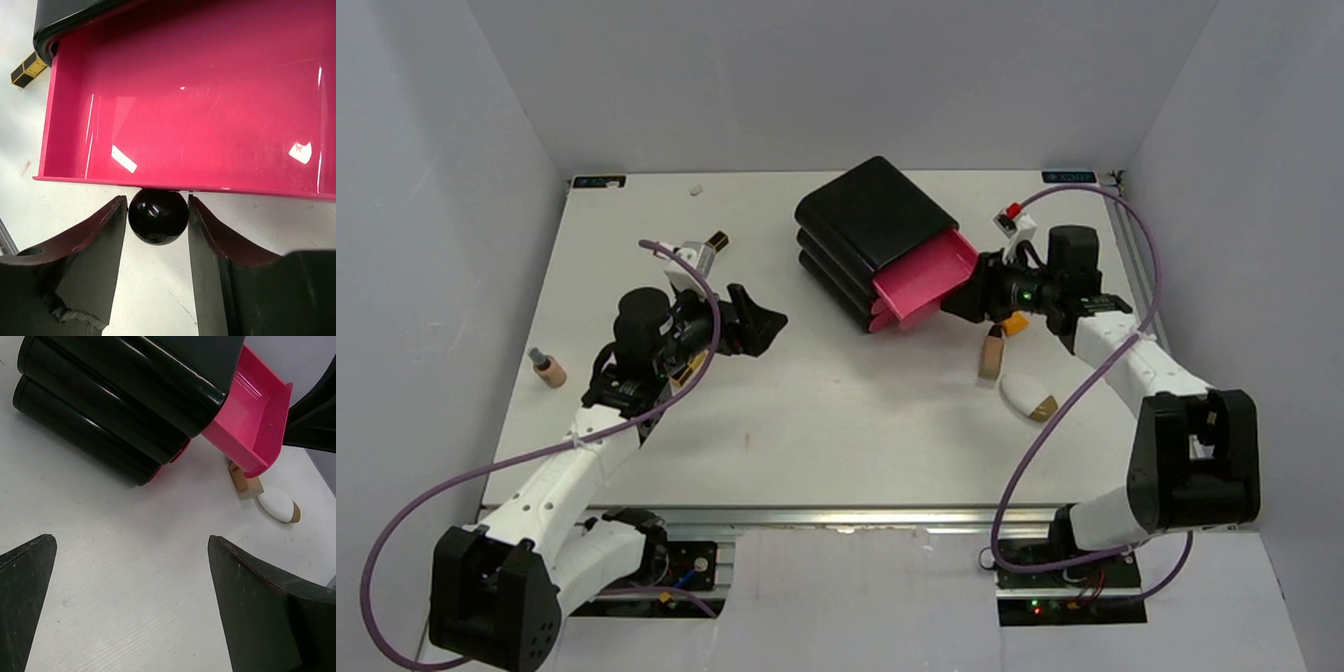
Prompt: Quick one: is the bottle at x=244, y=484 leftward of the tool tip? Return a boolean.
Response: false

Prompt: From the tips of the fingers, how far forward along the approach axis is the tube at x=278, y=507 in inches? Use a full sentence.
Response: The forward offset of the tube at x=278, y=507 from the gripper's fingertips along the gripper's pointing direction is 9.6 inches.

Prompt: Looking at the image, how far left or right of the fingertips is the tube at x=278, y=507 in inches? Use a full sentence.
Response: I need to move sideways to line up with the tube at x=278, y=507, and the move is 10.0 inches to the right.

